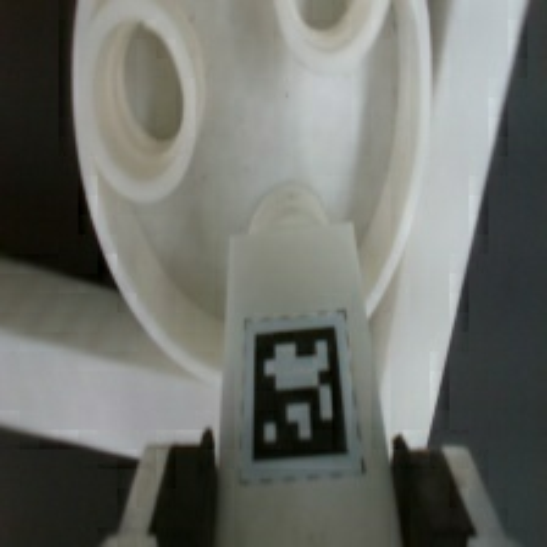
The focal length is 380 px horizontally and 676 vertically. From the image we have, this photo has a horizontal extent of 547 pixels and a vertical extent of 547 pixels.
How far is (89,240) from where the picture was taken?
0.146m

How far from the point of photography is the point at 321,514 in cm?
6.7

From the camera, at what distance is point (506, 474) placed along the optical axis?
17.4cm

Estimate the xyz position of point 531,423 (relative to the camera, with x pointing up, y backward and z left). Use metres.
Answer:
(-0.038, -0.169, -0.111)

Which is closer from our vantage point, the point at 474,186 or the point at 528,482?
the point at 474,186

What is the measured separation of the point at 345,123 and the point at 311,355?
0.068m

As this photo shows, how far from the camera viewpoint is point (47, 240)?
146mm

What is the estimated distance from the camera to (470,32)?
0.358 ft

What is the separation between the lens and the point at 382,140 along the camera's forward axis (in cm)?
13.3

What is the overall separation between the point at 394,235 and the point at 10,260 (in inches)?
5.51

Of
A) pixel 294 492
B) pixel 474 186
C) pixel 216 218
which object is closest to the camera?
pixel 294 492

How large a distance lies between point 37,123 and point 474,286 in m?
0.169

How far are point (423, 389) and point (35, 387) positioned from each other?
0.129 m

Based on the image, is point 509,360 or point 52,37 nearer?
point 52,37

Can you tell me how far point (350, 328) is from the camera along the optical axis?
81 millimetres

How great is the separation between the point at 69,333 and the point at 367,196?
4.16 inches

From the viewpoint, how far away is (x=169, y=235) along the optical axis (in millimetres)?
138

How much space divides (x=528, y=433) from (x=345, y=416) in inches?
5.46

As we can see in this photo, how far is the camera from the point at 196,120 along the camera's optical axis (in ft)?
0.380

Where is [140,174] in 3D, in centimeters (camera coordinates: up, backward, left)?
(1.6, -11.7, 4.2)

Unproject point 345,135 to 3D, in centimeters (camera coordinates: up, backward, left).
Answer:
(2.6, -13.4, -2.4)

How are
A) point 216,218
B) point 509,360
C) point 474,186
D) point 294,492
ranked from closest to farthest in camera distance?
1. point 294,492
2. point 474,186
3. point 216,218
4. point 509,360

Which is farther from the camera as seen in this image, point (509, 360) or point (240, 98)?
point (509, 360)
